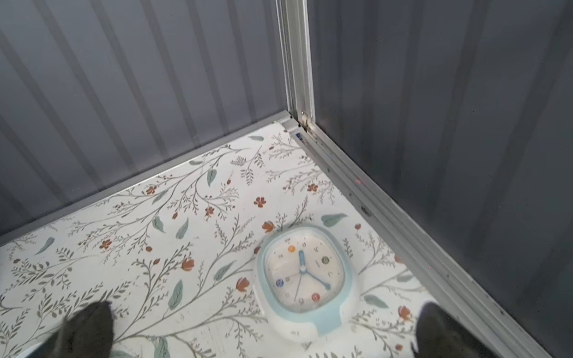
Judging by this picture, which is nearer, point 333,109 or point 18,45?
point 18,45

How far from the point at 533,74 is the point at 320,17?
281 millimetres

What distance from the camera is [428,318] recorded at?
98 millimetres

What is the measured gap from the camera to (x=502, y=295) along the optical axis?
352 millimetres

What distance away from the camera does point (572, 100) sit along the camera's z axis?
0.21 m

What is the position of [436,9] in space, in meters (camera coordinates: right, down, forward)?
(0.127, -0.136, 0.261)

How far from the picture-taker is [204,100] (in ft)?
1.64

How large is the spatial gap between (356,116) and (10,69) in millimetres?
454

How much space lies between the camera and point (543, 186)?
0.837 feet

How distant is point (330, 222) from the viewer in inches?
15.68

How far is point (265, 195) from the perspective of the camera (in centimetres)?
43.8

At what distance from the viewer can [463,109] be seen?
285mm

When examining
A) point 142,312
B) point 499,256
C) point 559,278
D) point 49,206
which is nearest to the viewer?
point 559,278

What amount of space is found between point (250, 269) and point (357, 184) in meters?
0.20

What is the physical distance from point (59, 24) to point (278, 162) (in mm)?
332

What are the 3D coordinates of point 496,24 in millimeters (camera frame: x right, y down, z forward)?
(151, -106, 226)

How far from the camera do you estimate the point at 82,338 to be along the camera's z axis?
0.263ft

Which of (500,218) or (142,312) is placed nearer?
(500,218)

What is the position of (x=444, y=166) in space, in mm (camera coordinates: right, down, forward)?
(164, -15, 340)

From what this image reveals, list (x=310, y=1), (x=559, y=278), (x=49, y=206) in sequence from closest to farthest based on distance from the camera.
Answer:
1. (x=559, y=278)
2. (x=310, y=1)
3. (x=49, y=206)

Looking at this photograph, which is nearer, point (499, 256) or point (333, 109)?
point (499, 256)

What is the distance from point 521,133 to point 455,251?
0.18m

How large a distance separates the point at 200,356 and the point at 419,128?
1.032ft
